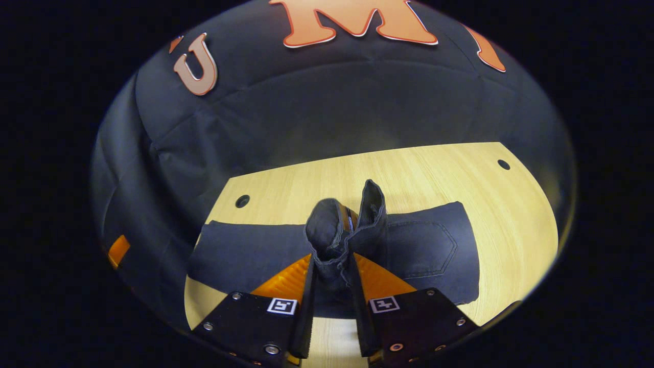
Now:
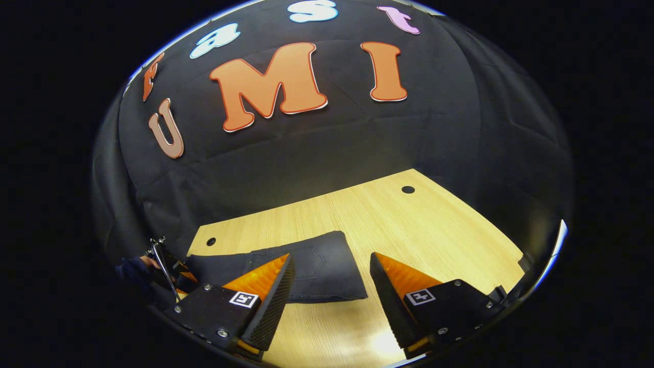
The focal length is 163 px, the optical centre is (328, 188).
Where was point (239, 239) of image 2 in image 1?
[287, 199]
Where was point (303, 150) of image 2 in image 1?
[402, 83]
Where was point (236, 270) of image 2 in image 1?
[281, 253]
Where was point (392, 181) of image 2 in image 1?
[484, 150]
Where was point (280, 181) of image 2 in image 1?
[359, 121]
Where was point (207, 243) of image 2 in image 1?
[237, 203]
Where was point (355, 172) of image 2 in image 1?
[452, 129]
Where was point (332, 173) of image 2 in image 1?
[428, 123]
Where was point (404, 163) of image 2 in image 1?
[494, 134]
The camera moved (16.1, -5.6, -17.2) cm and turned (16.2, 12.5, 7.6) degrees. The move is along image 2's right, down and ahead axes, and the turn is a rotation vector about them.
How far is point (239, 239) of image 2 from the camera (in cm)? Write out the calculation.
Match in image 1: (287, 199)
Lens distortion: too large to triangulate
Depth by eye ≈ 54.5 cm
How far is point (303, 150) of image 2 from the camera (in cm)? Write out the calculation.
Match in image 1: (402, 83)
Lens distortion: too large to triangulate
Depth by eye ≈ 56.8 cm
